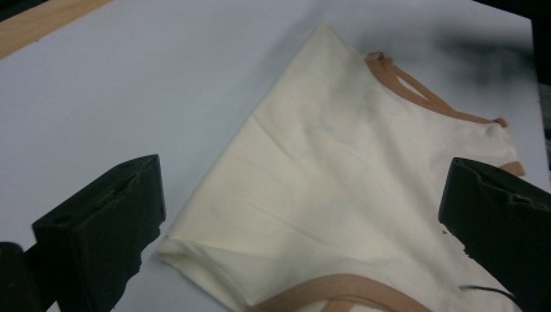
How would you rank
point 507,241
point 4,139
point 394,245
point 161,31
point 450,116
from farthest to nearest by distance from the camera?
point 161,31 > point 450,116 > point 4,139 > point 394,245 > point 507,241

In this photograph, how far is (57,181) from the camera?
202 millimetres

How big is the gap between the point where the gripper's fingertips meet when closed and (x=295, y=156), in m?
0.12

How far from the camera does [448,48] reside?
1.138 ft

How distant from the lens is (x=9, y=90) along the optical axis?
248 mm

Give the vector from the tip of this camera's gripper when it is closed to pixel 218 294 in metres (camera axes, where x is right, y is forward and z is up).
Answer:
(-0.044, 0.055, -0.076)

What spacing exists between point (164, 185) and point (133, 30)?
209 mm

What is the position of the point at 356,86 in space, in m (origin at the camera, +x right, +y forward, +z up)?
(0.083, 0.289, 0.072)

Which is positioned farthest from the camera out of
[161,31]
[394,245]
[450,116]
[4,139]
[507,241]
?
[161,31]

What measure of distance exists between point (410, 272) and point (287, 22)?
30.2cm

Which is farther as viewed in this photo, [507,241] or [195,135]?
[195,135]

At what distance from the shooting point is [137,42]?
0.30 metres

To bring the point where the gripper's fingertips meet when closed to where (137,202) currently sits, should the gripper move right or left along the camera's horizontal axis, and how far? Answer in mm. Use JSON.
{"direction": "left", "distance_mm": 46}

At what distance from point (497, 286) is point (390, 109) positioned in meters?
0.16

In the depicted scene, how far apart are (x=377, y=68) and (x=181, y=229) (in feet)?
0.84

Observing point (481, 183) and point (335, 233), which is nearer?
point (481, 183)

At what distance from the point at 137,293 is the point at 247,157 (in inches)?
4.60

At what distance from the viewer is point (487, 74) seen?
0.32 meters

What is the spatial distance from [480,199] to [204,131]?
0.671ft

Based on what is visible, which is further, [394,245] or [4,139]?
[4,139]

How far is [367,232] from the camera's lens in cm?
19.9

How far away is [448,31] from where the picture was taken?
372mm

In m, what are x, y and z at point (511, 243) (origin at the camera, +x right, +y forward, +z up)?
(0.054, 0.064, -0.020)

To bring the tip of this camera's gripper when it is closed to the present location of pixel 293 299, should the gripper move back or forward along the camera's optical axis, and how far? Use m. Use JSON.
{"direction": "forward", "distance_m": 0.055}

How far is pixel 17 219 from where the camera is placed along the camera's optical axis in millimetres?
185

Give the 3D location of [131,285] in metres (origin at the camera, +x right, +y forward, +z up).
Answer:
(-0.086, 0.168, -0.078)

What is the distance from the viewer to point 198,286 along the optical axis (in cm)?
17.1
